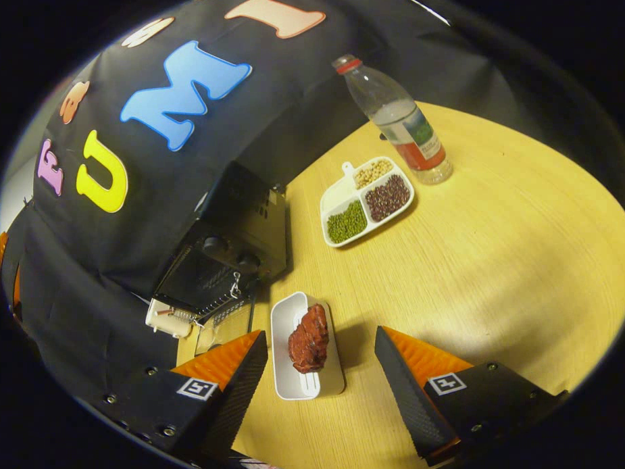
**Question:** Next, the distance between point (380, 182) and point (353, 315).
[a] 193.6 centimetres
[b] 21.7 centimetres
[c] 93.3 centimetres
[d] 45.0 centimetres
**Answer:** [b]

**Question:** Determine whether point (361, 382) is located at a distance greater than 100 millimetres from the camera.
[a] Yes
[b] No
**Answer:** [a]

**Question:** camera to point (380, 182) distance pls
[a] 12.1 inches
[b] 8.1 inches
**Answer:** [a]

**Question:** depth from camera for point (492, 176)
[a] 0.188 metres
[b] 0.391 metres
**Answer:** [a]

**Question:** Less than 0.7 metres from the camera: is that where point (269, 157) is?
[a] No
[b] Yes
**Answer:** [b]

